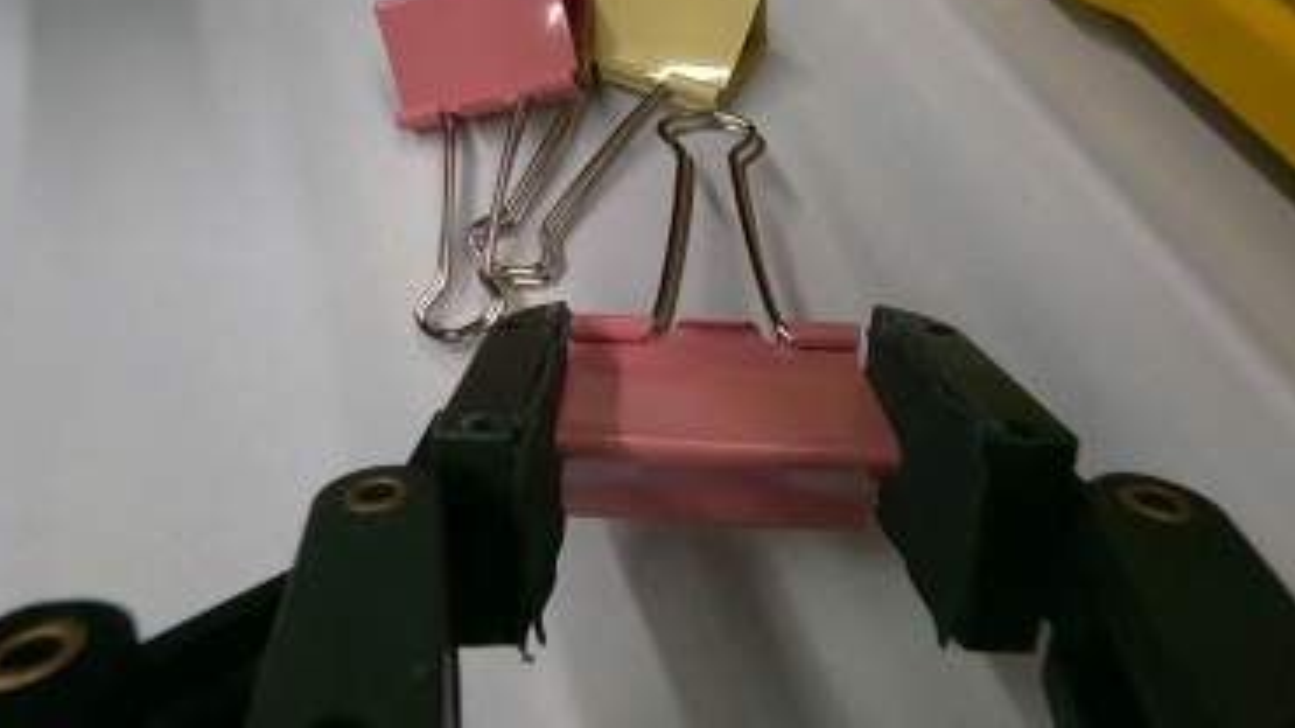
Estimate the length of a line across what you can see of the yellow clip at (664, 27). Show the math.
True span ≈ 3.7 cm
Opposite edges: (596, 9), (761, 54)
Apparent span = √((761 − 596)² + (54 − 9)²) = 171 px
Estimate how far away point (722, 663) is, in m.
0.112
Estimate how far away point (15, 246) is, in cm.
16.1
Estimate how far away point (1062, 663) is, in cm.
6.5
